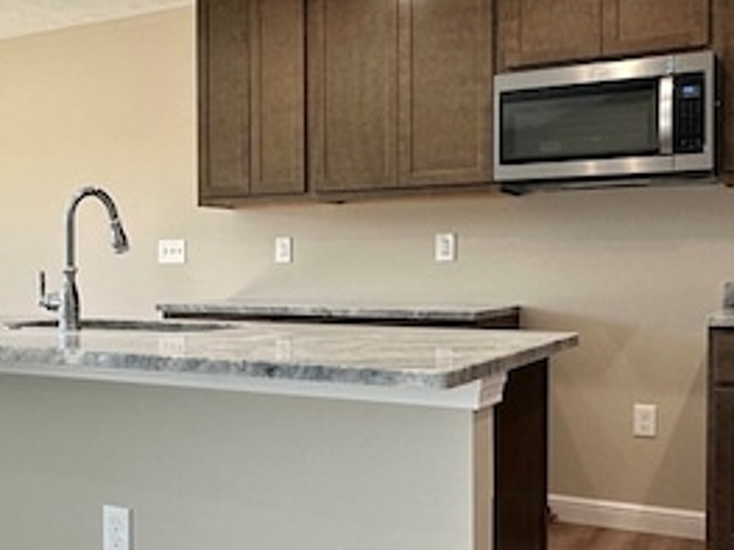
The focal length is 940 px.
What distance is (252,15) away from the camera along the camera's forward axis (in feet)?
14.0

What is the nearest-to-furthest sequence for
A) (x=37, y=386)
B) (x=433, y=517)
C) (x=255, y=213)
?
1. (x=433, y=517)
2. (x=37, y=386)
3. (x=255, y=213)

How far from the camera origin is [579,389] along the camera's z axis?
408 centimetres

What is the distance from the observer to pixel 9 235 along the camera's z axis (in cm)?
523

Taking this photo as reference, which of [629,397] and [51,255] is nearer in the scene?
[629,397]

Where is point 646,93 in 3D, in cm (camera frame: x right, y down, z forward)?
(95, -64, 359)

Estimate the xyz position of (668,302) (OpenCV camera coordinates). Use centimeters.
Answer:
(112, 11, 394)

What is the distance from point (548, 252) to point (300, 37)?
140 centimetres

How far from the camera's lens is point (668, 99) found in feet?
11.6

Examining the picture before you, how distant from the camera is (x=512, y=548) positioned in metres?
2.18

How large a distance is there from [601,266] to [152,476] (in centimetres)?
242

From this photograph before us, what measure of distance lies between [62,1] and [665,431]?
331 centimetres

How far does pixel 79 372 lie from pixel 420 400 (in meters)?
0.77

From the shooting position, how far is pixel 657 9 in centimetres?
363

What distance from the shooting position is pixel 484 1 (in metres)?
3.87

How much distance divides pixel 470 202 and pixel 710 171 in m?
1.00

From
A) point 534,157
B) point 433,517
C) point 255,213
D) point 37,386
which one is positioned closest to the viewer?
point 433,517

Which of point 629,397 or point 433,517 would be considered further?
point 629,397

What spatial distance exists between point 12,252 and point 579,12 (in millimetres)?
3288

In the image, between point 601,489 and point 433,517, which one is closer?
point 433,517

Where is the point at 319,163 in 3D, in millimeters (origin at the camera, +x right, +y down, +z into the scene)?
(-223, -485, 4151)

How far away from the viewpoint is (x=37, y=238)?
16.9 ft

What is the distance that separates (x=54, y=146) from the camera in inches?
199
